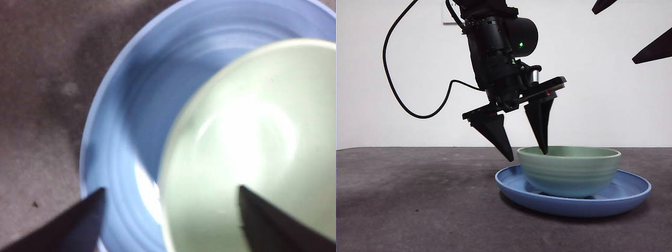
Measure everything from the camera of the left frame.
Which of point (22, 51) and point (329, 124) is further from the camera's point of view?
point (329, 124)

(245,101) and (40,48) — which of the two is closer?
(40,48)

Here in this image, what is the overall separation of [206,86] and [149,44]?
47 mm

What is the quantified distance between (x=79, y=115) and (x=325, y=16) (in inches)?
6.09

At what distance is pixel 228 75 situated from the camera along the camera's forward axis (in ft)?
0.371

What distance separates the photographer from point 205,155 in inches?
6.73

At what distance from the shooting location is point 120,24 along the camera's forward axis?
0.510 ft

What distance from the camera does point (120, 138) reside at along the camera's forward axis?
0.155 metres

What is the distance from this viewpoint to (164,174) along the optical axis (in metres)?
0.116

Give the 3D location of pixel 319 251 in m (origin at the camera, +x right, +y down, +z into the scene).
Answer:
(0.040, 0.033, 0.071)

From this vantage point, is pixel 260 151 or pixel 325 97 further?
pixel 260 151

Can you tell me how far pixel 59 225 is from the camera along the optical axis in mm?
88

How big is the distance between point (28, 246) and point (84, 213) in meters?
0.023

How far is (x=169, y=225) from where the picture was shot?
0.412 ft

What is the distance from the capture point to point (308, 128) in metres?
0.174

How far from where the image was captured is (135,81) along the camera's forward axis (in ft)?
0.490

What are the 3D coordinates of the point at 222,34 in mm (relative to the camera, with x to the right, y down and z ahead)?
(32, -54, 161)

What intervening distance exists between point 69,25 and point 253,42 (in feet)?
0.352

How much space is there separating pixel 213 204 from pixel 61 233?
112mm

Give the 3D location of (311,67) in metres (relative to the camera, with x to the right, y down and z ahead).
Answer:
(0.074, -0.030, 0.141)

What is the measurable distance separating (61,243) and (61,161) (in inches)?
3.22
